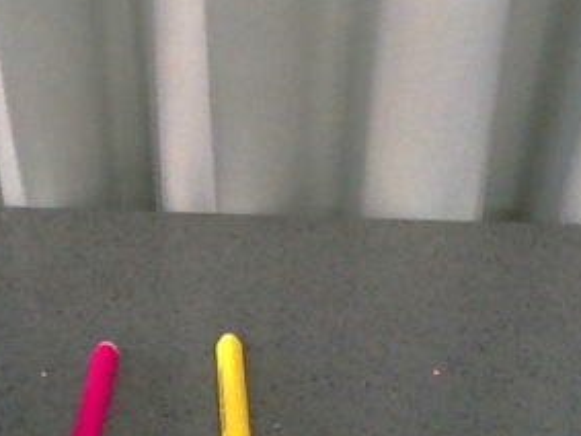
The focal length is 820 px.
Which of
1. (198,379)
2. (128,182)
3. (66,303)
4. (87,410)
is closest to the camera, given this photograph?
(87,410)

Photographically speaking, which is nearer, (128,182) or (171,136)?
(171,136)

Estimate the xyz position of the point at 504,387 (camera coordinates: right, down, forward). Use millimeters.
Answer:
(124, 99, 505)

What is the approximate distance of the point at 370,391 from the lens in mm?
496

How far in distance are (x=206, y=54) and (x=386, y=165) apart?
17.0 centimetres

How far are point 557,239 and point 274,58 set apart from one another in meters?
0.254

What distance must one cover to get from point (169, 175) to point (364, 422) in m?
0.254

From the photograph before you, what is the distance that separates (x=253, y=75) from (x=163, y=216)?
14.1 centimetres

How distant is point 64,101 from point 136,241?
0.121 m

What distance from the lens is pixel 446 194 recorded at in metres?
0.636

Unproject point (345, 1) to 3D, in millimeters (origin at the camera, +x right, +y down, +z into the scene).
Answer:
(40, -157, 588)

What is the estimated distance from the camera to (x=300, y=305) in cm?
56.2

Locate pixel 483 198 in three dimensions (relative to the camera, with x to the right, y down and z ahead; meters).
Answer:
(0.147, -0.016, 0.648)

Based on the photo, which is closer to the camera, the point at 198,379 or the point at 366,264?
the point at 198,379

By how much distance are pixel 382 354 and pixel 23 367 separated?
0.222m

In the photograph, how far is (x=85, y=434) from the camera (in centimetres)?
44.6

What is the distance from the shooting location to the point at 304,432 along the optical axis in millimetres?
468

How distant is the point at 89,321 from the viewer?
1.762 ft

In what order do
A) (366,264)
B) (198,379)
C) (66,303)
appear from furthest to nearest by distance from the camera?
(366,264) > (66,303) > (198,379)

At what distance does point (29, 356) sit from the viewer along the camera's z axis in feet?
1.661

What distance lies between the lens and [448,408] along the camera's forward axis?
489 millimetres

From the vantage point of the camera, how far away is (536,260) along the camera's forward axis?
61.6 cm
